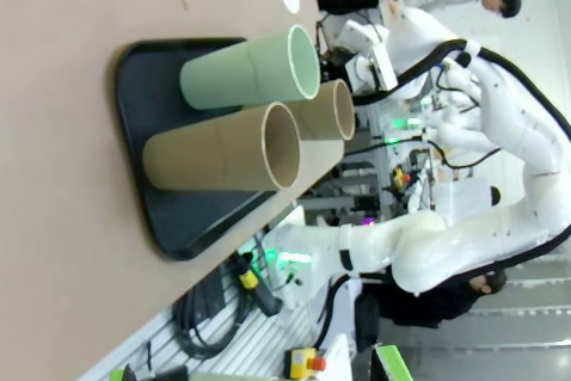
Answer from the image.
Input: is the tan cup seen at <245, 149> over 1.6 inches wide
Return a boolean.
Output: True
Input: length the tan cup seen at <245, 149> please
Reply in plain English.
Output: 6.7 inches end to end.
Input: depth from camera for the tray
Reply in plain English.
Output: That's 21.2 inches.
